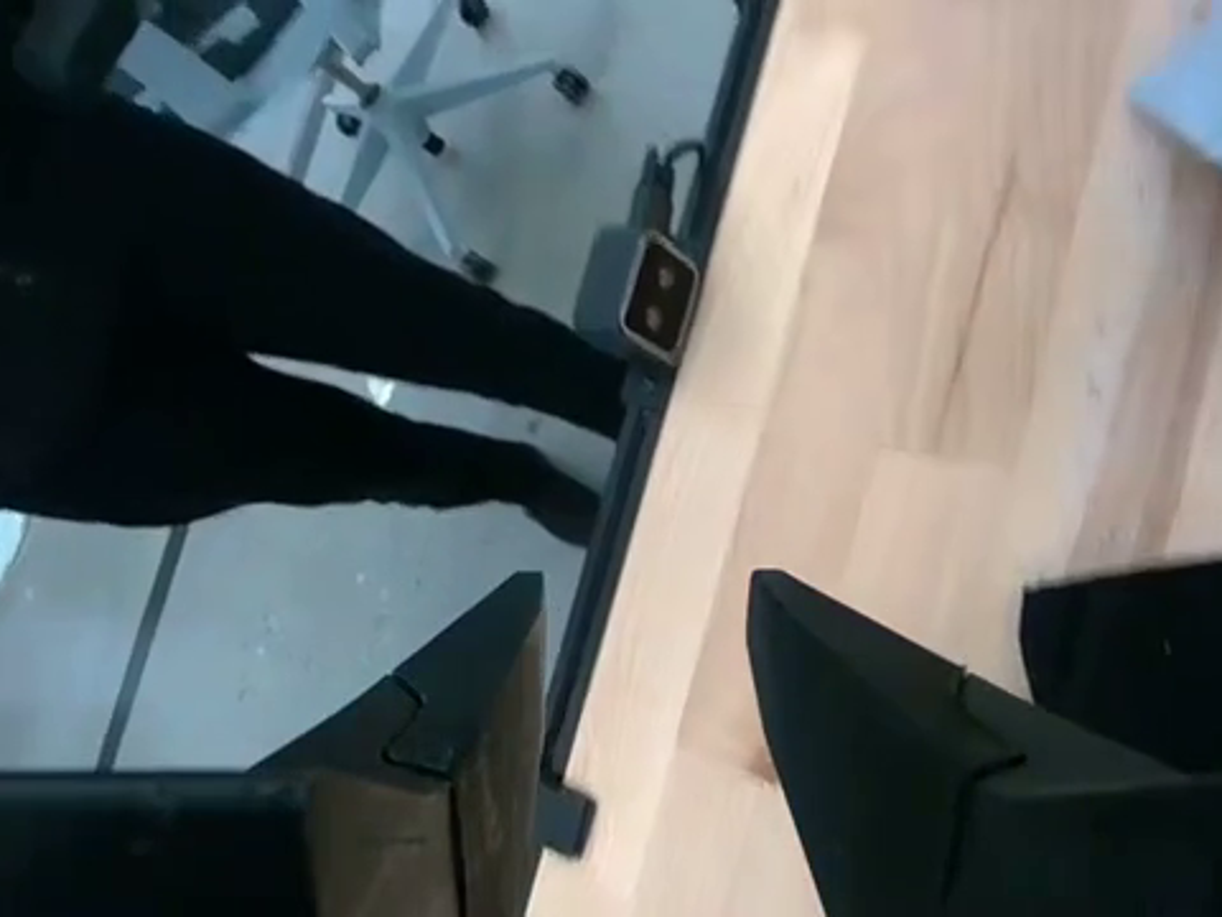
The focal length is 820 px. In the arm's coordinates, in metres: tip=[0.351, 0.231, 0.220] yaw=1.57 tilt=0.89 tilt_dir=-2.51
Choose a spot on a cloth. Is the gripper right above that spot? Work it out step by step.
Cloth: pixel (1185, 658)
Going straight down, the gripper lands at: (973, 683)
Error right in the picture ≈ 0.059 m
Error up in the picture ≈ 0.004 m
Picture right, in the arm's axes = (cos(yaw), sin(yaw)) = (cos(1.57), sin(1.57)) = (0.001, 1.000)
Picture up, in the arm's axes = (-sin(yaw), cos(yaw)) = (-1.000, 0.001)
Move = error right × picture right + error up × picture up = 0.059 × (0.001, 1.000) + 0.004 × (-1.000, 0.001) = (-0.004, 0.059) m
New position = tip + move = (0.351, 0.231) + (-0.004, 0.059) = (0.347, 0.290) m
Length of the move = √((-0.004)² + 0.059²) = 0.059 m
Lined up (within 0.02 m)? 0.059 ≥ 0.02, so no
